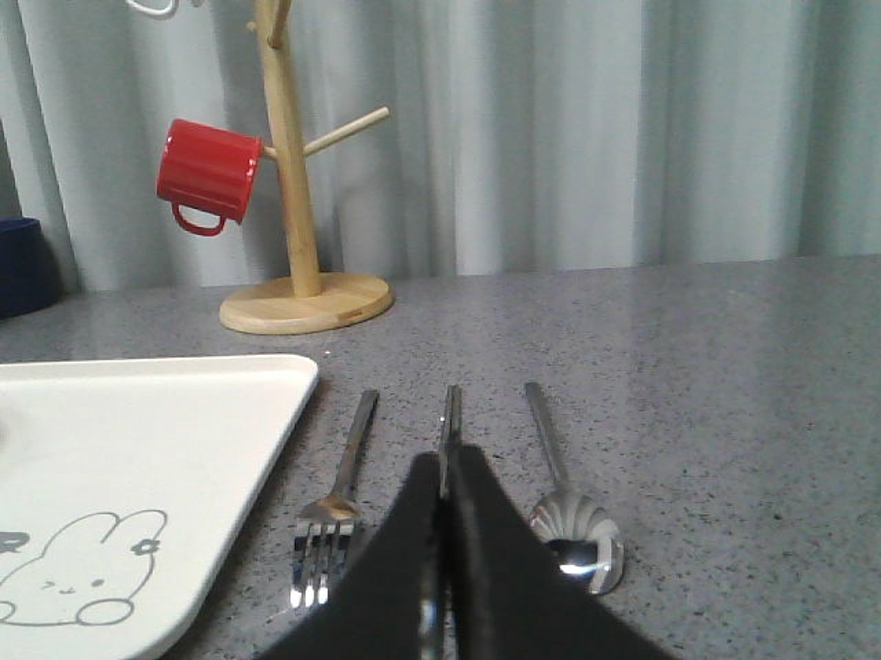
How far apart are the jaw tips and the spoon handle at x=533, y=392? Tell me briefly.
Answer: Approximately 29.9 centimeters.
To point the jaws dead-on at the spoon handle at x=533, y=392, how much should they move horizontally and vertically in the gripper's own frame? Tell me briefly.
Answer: Go 5.4 centimeters to the right and 11.7 centimeters down.
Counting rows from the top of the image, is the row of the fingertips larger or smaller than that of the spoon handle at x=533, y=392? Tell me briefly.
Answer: The row number is larger for the fingertips.
